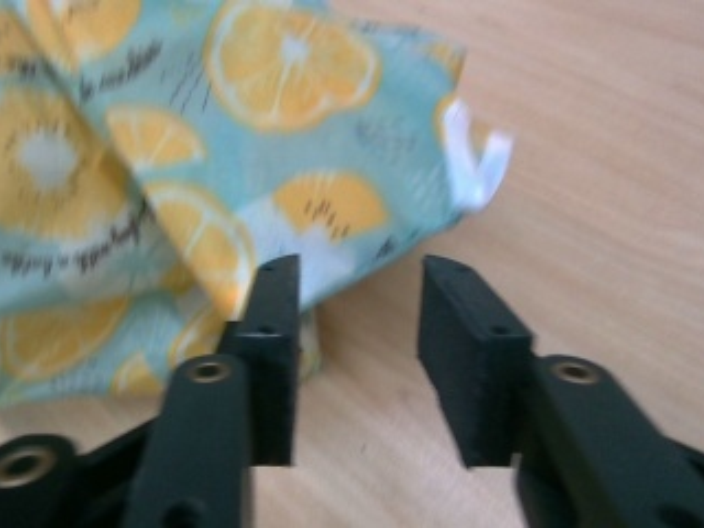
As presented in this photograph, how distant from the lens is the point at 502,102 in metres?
0.259

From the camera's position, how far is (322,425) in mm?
171

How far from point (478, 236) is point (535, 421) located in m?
0.151

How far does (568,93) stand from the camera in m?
0.261

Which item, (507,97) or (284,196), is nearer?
(284,196)

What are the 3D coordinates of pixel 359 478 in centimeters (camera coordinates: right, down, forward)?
(0.2, 7.2, 16.2)

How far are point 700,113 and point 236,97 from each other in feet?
0.763

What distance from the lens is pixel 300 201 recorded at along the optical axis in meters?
0.143

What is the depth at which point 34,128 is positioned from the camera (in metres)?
0.149

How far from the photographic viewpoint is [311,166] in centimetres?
15.1

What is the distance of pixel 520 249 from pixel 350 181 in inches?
3.91

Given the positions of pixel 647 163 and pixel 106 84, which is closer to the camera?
pixel 106 84

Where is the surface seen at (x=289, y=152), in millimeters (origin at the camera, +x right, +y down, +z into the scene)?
(-20, -35, 152)

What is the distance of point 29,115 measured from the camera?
0.149 m

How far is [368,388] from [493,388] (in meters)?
0.108

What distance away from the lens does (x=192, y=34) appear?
0.153 meters

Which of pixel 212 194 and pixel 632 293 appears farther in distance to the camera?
pixel 632 293

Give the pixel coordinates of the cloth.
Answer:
(128,174)
